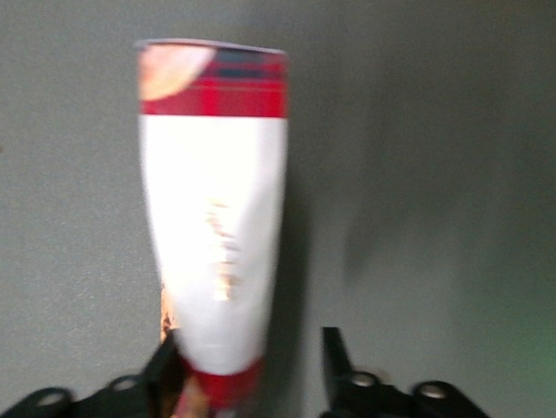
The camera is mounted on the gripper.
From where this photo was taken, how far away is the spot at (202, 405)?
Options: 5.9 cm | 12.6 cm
12.6 cm
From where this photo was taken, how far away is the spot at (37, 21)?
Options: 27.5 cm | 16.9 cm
16.9 cm
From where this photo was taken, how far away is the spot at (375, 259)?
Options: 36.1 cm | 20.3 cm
20.3 cm
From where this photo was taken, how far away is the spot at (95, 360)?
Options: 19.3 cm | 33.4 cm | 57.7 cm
19.3 cm
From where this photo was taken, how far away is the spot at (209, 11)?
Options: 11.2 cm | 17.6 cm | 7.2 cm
17.6 cm
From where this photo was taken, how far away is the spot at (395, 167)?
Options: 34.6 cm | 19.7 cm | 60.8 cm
19.7 cm
